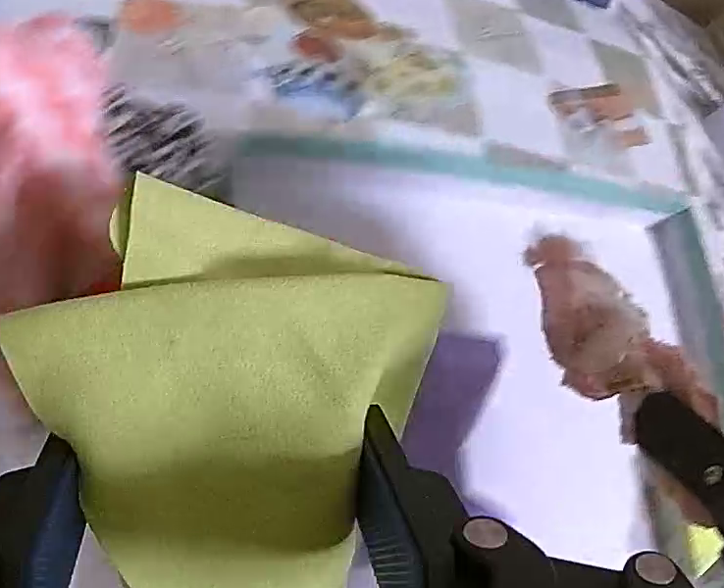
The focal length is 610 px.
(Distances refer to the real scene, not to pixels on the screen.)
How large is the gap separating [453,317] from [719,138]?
0.364 m

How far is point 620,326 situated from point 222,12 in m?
0.244

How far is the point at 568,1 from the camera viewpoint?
433 millimetres

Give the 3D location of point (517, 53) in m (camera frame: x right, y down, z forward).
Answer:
(0.110, -0.155, 0.370)

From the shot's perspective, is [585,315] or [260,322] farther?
[585,315]

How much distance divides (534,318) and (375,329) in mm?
198

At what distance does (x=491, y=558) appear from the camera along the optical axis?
75 millimetres

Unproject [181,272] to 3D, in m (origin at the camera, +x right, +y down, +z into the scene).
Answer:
(-0.034, -0.004, 0.110)

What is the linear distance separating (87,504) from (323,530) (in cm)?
4.3

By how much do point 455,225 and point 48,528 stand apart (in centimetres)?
24.5

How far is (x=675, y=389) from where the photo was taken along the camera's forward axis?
0.171 metres

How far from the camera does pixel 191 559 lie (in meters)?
0.098

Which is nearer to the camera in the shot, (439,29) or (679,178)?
(439,29)

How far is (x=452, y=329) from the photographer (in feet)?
0.883

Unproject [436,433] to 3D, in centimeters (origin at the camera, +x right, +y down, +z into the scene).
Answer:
(2.8, 5.0, 21.5)

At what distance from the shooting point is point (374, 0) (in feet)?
1.098

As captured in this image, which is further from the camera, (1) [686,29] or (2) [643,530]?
(1) [686,29]

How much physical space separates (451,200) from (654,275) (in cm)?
15.6

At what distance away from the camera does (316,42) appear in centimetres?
30.2

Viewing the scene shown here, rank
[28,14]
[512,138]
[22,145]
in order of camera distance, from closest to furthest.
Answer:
[22,145], [28,14], [512,138]

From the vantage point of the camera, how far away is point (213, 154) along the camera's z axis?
0.717ft

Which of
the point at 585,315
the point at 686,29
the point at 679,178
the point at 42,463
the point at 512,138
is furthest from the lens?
the point at 686,29

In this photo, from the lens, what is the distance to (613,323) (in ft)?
0.589
